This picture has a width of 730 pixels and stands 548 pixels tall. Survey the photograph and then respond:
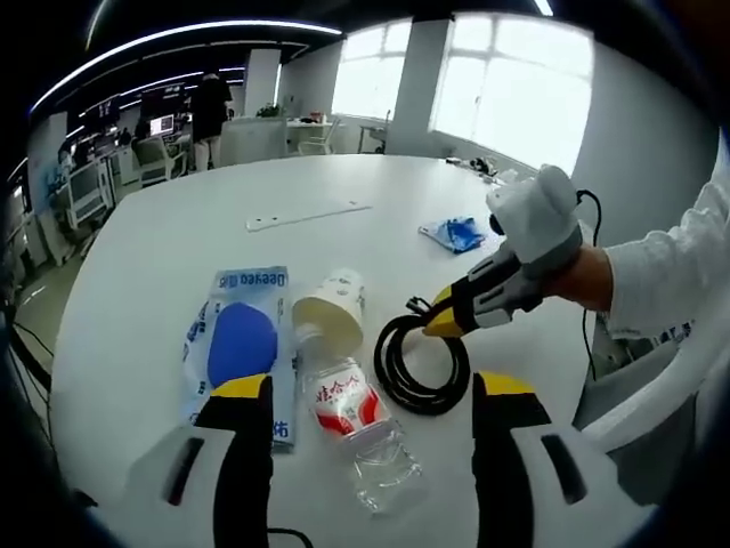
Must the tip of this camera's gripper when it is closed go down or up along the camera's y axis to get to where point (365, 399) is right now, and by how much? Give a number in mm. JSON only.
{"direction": "down", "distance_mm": 40}

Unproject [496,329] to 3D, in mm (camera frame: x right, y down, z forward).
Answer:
(177, 83, 304)

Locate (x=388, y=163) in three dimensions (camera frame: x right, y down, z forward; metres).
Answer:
(0.073, -0.499, 1.040)

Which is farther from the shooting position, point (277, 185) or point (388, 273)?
point (277, 185)

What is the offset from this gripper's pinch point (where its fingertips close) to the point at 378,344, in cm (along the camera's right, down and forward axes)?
(0.8, 2.6, 12.0)

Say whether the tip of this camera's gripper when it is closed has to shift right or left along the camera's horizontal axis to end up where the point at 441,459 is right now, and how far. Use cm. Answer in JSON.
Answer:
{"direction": "right", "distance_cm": 6.5}

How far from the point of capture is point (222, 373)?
0.182 meters

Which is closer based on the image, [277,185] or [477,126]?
[277,185]

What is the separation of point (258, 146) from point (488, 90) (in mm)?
2336

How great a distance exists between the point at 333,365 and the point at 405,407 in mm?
85

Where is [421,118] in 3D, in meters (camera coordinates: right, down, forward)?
(0.619, -1.938, 2.563)

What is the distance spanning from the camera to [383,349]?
248 mm

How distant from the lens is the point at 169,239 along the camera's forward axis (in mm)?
348

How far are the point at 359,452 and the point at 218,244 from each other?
1.277 feet

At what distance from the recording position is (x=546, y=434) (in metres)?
0.049

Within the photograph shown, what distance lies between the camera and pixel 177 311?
0.769ft

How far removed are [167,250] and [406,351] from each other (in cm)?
44.0

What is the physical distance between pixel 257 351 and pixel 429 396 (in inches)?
6.89

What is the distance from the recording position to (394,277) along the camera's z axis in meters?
0.362

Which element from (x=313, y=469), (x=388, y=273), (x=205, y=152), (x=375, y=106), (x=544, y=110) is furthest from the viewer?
(x=375, y=106)

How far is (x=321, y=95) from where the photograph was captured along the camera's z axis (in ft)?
13.059

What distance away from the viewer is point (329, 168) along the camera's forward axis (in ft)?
2.719

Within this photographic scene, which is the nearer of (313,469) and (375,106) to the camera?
(313,469)

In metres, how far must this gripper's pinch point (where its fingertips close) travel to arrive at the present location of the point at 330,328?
0.096

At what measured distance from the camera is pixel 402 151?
299.9cm

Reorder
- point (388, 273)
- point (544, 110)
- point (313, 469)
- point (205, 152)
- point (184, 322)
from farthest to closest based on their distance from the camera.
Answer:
point (205, 152) → point (544, 110) → point (388, 273) → point (184, 322) → point (313, 469)

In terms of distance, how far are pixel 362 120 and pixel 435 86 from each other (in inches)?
58.65
